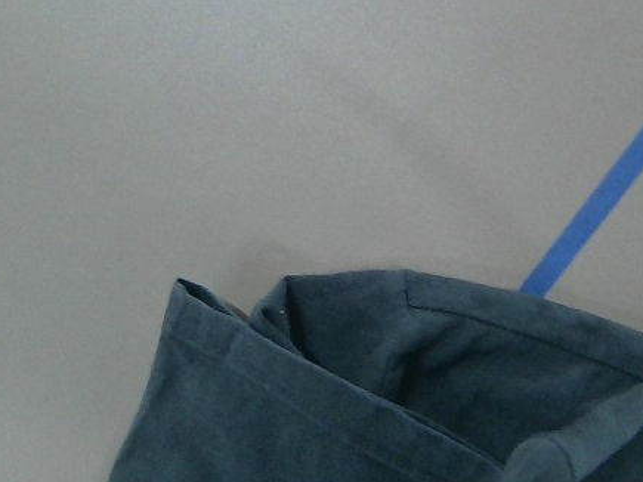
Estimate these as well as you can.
Of the surface at (59, 462) and the surface at (488, 198), the one nearer the lens is the surface at (488, 198).
In the real scene, the surface at (288, 17) and the surface at (297, 164) are separated by 5.9 centimetres, point to point.
Judging by eye, the surface at (265, 246) is 28.2 centimetres from the camera.
In the real scene, the surface at (456, 61) and the surface at (488, 198) are separated by 5.5 centimetres, point to point.
Going straight from the surface at (59, 462) to the surface at (265, 246) covers 13.4 centimetres.
The estimated depth of the surface at (209, 218) from the camera is 28.6 centimetres.
Along the camera's viewing axis, the surface at (456, 61) is 26.2 centimetres out.
